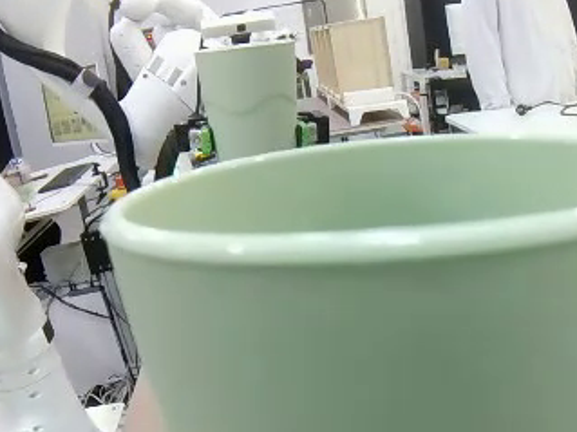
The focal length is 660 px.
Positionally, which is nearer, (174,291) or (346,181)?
(174,291)

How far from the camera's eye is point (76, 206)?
2.45 m

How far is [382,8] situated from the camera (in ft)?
18.48

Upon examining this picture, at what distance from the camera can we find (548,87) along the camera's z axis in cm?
199.7

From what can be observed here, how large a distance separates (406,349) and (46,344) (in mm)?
831

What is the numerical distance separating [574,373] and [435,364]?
14mm

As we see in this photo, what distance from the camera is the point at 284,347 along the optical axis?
0.06 metres

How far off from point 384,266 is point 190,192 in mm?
57

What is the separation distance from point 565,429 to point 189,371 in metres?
0.04

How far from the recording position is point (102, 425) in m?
0.93

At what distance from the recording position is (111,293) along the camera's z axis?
2.45m

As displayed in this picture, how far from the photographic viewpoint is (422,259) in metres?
0.05

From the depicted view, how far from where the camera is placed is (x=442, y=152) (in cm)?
11.5

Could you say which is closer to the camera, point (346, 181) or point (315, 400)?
point (315, 400)

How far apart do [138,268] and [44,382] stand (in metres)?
0.82

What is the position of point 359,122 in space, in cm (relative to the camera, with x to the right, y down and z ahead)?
(23.2, -32.1, 219.1)

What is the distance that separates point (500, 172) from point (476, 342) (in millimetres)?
63

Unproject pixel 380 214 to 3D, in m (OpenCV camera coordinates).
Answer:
(0.017, 0.000, 0.119)

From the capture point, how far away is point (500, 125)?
6.131ft

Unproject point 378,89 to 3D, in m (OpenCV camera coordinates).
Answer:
(0.331, -0.484, 2.431)
